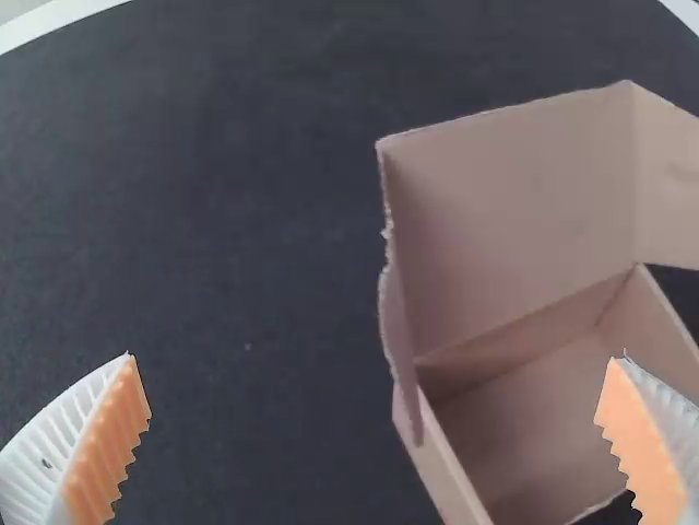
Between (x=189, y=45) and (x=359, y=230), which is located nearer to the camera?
(x=359, y=230)

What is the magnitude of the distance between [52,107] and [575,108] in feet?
1.919

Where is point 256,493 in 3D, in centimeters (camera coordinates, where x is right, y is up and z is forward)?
(-8.0, -14.5, 36.7)

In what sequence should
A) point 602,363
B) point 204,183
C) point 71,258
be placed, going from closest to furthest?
point 602,363 < point 71,258 < point 204,183

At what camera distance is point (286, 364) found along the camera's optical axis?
0.421 metres

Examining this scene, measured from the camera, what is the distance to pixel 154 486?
36.5 centimetres

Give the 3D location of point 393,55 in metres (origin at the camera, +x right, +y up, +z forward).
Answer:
(0.019, 0.241, 0.630)

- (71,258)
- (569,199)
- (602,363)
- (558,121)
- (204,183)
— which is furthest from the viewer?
(204,183)

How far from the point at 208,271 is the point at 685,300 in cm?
40.0

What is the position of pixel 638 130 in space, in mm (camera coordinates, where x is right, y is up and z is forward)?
(152, 83, 312)

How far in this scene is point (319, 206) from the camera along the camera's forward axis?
0.503 meters

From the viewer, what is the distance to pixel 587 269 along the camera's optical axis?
1.132 ft

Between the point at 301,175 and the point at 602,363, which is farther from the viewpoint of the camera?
the point at 301,175

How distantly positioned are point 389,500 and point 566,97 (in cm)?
26.7

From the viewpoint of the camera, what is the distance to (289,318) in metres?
0.442

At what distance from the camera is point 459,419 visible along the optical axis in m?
0.397

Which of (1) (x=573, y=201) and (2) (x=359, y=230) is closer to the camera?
(1) (x=573, y=201)

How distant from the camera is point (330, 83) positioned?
0.598 meters

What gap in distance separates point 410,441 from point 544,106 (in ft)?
0.711

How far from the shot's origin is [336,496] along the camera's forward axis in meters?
0.369

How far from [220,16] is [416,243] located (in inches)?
21.58

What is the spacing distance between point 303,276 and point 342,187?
0.315 feet

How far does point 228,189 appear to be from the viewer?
0.513 metres
